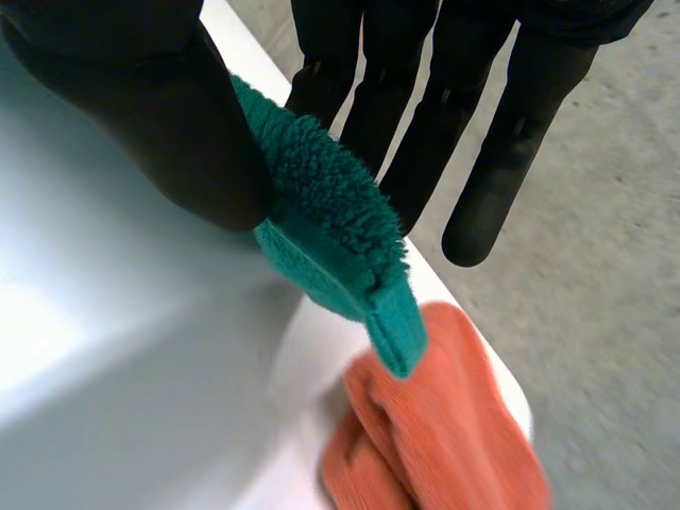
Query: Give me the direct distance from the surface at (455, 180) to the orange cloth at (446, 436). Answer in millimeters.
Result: 397 millimeters.
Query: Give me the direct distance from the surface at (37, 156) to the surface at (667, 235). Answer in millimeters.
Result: 584 millimeters.
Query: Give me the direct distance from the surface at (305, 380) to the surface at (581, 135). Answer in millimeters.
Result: 418 millimeters.
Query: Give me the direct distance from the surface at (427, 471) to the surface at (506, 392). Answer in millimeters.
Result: 376 millimeters.
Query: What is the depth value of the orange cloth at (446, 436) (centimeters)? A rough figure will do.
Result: 22 centimeters.
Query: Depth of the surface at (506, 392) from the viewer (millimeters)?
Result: 533 millimeters.
